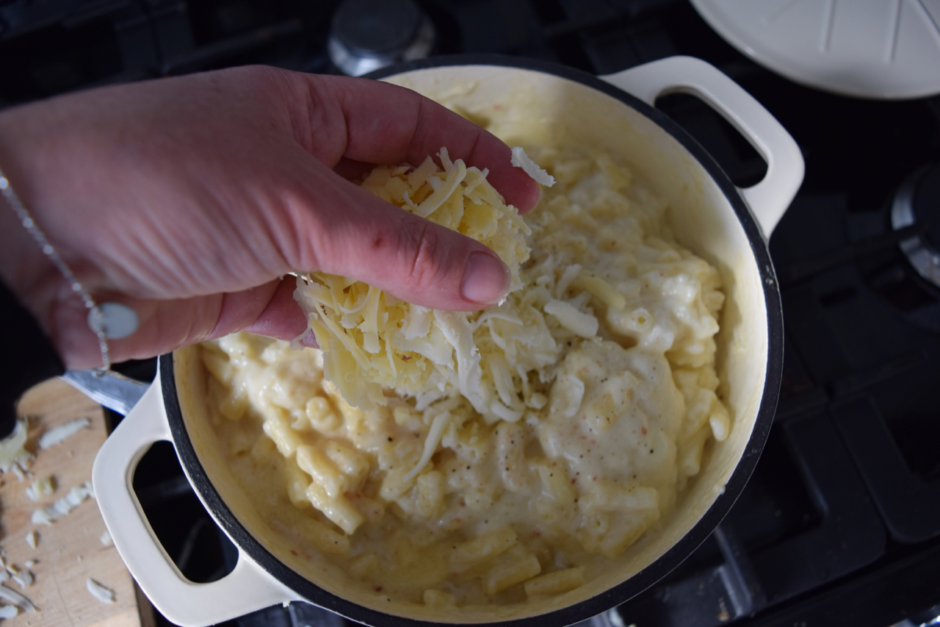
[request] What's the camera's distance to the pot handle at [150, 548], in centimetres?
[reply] roughly 32.1 centimetres
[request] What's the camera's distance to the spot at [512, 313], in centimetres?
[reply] roughly 34.2 centimetres
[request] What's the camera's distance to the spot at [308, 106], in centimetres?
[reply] roughly 31.2 centimetres
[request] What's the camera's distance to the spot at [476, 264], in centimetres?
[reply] roughly 28.4 centimetres
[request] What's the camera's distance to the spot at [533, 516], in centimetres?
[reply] roughly 35.0 centimetres
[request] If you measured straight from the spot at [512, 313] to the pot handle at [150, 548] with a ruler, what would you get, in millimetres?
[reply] roughly 173 millimetres
